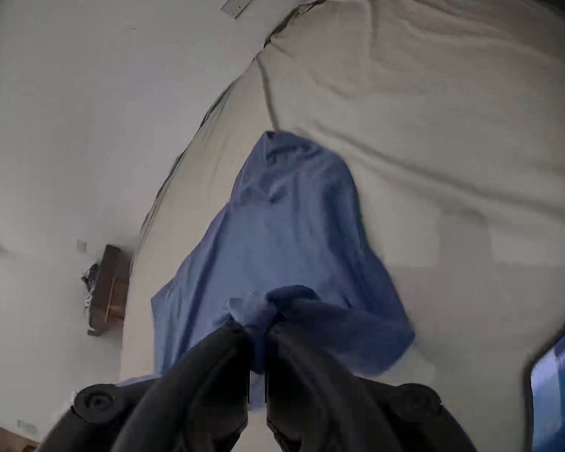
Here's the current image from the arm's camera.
**Question:** Is the surface at (385, 74) or is the surface at (430, 297) the farther one from the camera? Answer in a sentence.
**Answer:** Out of the surface at (385, 74) and the surface at (430, 297), the one further from the camera is the surface at (385, 74).

**Question:** Is the surface at (143, 158) or is the surface at (193, 36) the farther one from the camera? Answer in a sentence.
**Answer:** Out of the surface at (143, 158) and the surface at (193, 36), the one further from the camera is the surface at (143, 158).

**Question:** Is the surface at (139, 285) or is the surface at (391, 321) the farther one from the camera? Answer in a sentence.
**Answer:** Out of the surface at (139, 285) and the surface at (391, 321), the one further from the camera is the surface at (139, 285).

**Question:** What distance separates the surface at (119, 246) from the camera (cm)? Answer in a sentence.
**Answer:** The camera sees the surface at (119, 246) at a depth of 153.0 centimetres.

